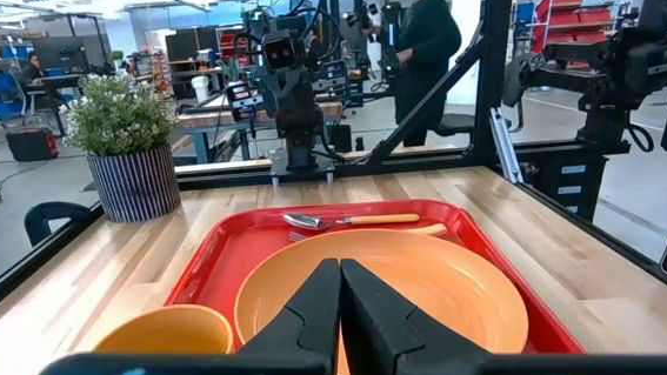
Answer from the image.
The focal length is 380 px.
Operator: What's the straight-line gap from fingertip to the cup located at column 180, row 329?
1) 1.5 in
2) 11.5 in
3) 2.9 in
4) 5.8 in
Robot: 4) 5.8 in
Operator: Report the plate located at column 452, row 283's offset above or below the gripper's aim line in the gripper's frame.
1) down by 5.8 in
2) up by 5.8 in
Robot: 1) down by 5.8 in
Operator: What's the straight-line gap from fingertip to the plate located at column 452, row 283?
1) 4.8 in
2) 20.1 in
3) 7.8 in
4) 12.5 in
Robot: 4) 12.5 in
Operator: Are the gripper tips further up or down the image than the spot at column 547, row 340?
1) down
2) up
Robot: 2) up
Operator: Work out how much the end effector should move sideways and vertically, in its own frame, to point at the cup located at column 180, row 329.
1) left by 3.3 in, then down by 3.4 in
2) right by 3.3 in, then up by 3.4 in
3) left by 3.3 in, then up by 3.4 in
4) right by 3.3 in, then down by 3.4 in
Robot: 1) left by 3.3 in, then down by 3.4 in
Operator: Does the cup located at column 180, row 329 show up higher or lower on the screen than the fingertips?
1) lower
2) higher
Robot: 1) lower
